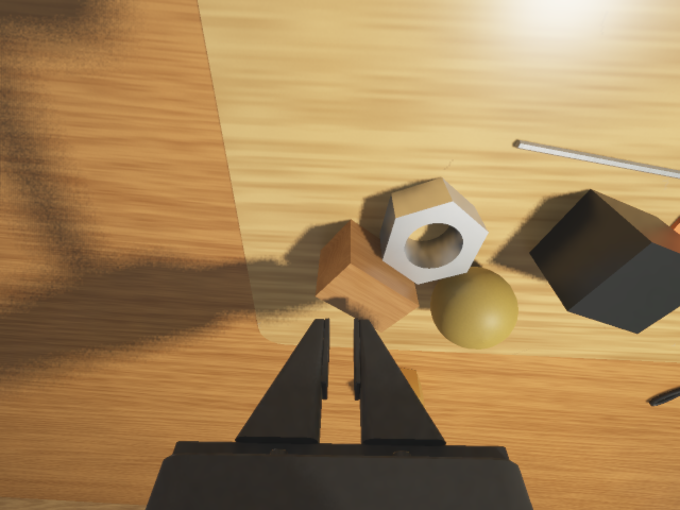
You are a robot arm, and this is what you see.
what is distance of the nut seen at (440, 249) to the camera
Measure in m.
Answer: 0.156
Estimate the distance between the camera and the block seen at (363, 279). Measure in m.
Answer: 0.138
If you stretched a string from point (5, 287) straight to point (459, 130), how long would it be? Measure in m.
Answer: 0.258
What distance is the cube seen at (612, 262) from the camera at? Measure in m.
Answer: 0.125
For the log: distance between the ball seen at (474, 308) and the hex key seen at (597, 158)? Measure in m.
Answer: 0.076
